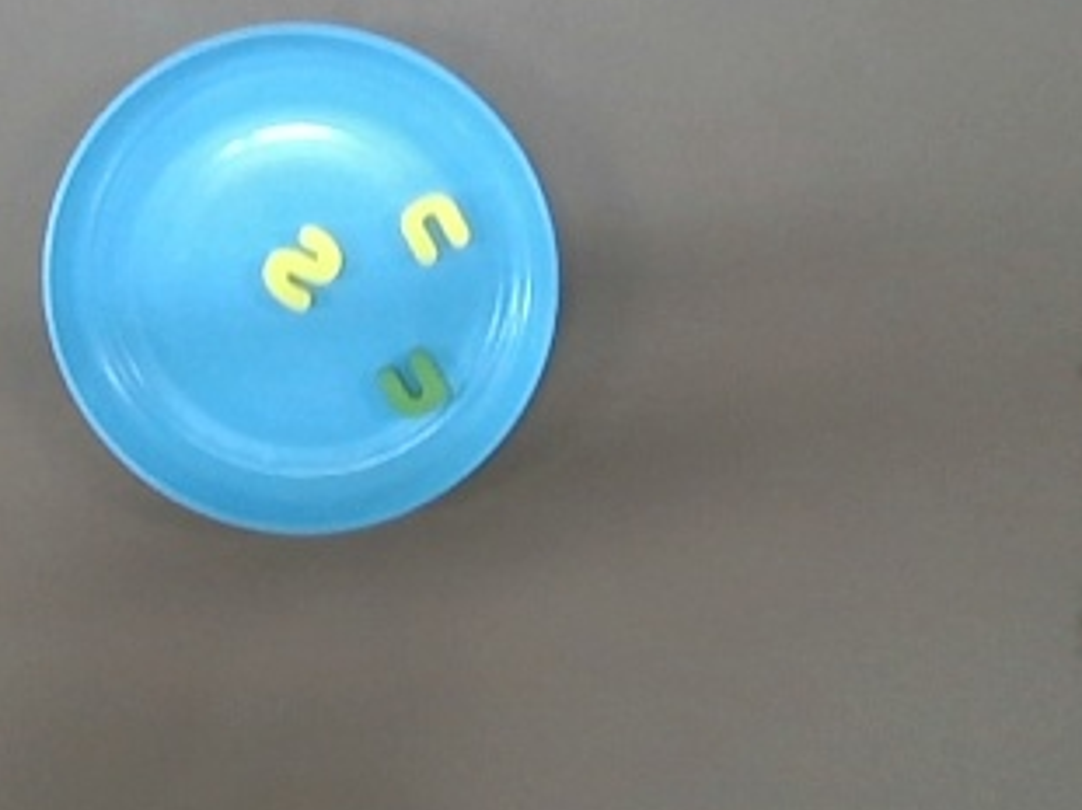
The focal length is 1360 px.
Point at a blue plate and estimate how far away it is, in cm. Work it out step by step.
Location: (298, 239)
Edges: (43, 279), (556, 279)
Apparent size = 556 − 43 = 513 px
True size ≈ 19.7 cm
Distance from the camera = focal length × true size ÷ apparent size = 1360 × 19.7 ÷ 513 = 52.2 cm
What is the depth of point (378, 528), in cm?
56.5
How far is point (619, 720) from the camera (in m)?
0.582
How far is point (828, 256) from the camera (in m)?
0.540
